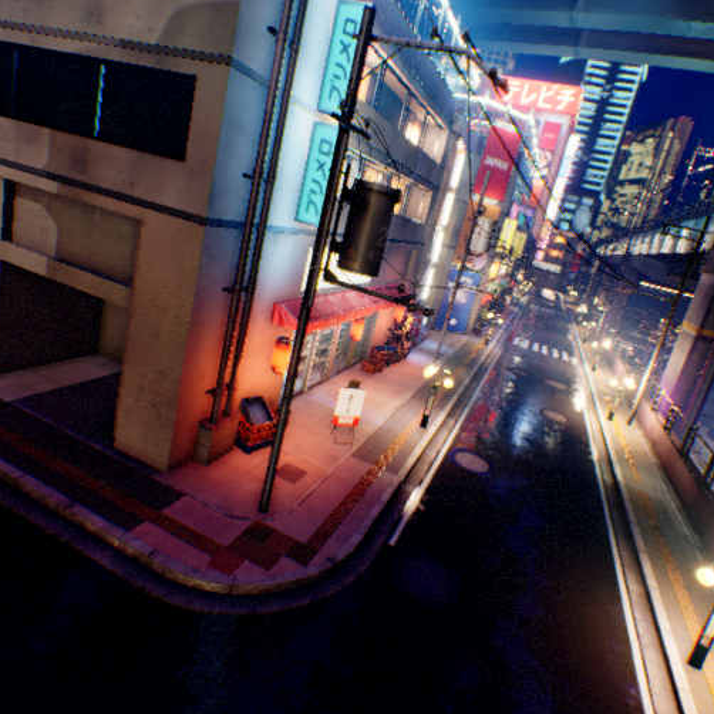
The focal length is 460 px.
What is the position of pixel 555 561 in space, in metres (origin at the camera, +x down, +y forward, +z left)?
(4.89, 11.16, -4.83)

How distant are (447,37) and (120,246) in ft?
131

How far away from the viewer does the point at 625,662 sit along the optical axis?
29.0 feet

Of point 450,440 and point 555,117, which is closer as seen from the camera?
point 450,440

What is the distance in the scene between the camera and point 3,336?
13.0 m

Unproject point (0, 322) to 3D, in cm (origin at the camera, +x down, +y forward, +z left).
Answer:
(-100, 1284, 949)

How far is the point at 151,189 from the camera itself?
9512 mm

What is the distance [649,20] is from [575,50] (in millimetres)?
7434

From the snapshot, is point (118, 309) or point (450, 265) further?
point (450, 265)

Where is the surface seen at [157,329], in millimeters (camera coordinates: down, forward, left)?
(-647, 10199, 4307)

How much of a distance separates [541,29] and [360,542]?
41.9 m

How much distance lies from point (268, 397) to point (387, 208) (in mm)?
7942

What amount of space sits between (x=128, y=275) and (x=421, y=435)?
390 inches

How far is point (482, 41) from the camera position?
1446 inches

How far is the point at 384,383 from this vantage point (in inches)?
761

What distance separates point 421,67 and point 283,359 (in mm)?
12168

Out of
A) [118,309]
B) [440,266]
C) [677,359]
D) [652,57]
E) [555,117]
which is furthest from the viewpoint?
[555,117]

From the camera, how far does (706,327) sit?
22.1 m

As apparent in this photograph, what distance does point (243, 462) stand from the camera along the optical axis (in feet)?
39.0

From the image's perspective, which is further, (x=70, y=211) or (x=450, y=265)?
(x=450, y=265)

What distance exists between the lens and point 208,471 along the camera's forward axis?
1127 centimetres

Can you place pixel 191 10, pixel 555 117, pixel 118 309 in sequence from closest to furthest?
pixel 191 10, pixel 118 309, pixel 555 117

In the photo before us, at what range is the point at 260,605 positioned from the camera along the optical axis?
27.6 ft
